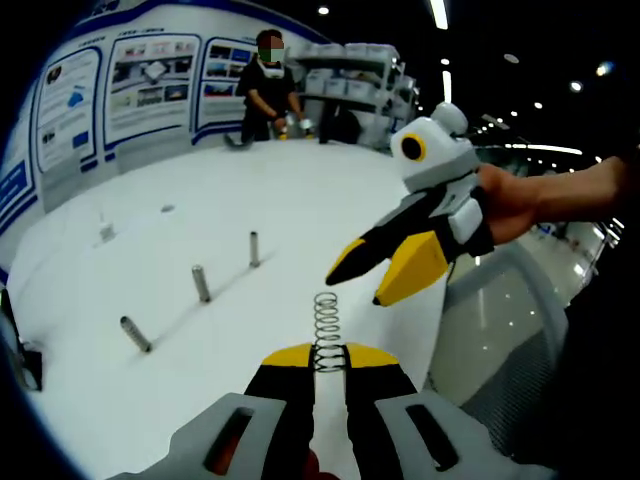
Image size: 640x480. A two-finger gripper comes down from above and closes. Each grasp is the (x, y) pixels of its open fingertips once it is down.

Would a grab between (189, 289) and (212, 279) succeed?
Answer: Yes

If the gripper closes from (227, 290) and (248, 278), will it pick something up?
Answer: No

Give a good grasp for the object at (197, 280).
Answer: [[193, 280], [211, 291]]

